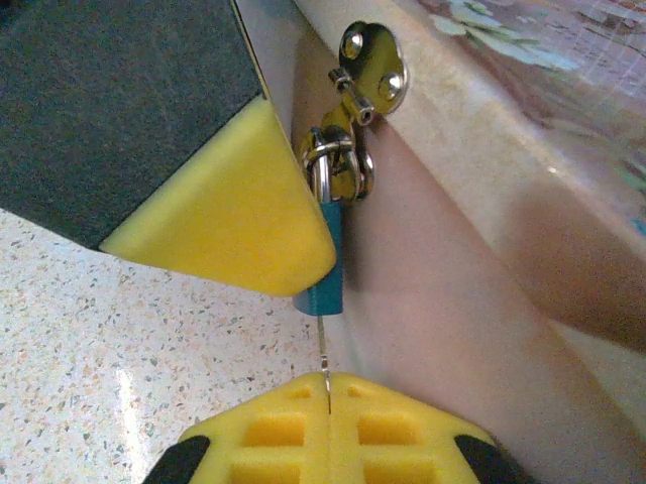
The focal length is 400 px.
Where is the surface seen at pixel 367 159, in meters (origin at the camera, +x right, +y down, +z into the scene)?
(0.009, -0.018, 0.084)

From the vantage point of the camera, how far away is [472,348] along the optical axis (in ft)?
0.22

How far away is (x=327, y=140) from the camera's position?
3.35 inches

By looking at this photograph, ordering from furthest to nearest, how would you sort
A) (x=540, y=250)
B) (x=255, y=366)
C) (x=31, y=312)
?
(x=31, y=312) > (x=255, y=366) > (x=540, y=250)

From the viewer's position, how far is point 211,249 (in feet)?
0.22

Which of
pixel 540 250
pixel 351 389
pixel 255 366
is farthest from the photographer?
pixel 255 366

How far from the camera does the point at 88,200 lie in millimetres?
60

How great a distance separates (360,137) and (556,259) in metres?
0.05

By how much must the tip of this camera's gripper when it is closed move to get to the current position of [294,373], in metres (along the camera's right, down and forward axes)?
(-0.015, 0.023, 0.084)

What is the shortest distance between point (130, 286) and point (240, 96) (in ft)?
0.60

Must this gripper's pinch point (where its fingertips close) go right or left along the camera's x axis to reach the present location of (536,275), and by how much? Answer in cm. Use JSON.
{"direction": "right", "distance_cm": 2.6}

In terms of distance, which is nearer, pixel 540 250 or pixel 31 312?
pixel 540 250

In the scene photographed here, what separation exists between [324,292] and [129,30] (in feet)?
0.19

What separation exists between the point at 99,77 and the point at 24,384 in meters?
0.20

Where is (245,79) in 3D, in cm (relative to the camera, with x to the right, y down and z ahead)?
(-1.2, -2.5, 5.9)

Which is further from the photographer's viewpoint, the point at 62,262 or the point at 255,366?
the point at 62,262

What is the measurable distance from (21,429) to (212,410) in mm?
88

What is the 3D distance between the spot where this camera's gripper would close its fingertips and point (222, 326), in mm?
113

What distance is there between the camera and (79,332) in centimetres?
20.0

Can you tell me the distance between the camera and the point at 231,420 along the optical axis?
0.07 metres

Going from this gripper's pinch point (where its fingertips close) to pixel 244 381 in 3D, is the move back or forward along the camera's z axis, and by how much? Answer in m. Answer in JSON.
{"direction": "forward", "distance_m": 0.085}

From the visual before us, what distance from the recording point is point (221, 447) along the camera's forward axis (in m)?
0.06

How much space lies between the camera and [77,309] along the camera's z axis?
20.7 centimetres

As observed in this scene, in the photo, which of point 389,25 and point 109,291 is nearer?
point 389,25

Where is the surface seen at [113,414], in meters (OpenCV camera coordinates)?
(-0.095, 0.076, 0.175)

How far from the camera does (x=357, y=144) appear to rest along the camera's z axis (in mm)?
87
